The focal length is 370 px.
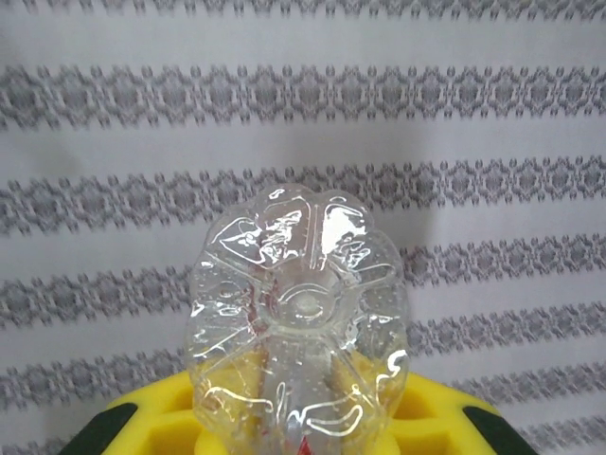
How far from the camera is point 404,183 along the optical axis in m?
0.566

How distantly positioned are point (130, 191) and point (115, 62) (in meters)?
0.162

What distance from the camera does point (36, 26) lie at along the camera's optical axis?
0.436m

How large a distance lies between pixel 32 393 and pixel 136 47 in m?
0.522

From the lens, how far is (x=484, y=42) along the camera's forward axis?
20.80 inches

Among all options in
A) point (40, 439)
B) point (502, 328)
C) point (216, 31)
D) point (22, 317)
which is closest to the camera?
point (216, 31)

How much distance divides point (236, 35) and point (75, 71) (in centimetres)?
20.4

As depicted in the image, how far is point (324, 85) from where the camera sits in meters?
0.510

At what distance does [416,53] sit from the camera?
518mm

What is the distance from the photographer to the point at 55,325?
0.534 meters

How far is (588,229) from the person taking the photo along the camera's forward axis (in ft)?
2.096

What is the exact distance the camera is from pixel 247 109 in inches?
19.74

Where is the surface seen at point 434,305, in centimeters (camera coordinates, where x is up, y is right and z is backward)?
(-12.8, 23.4, -63.2)

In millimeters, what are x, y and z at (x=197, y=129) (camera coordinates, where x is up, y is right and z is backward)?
(135, -133, -497)

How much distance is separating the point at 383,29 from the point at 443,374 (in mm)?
583

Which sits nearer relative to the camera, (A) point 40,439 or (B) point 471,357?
(A) point 40,439

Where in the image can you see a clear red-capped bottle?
(298,322)

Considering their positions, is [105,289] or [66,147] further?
[105,289]
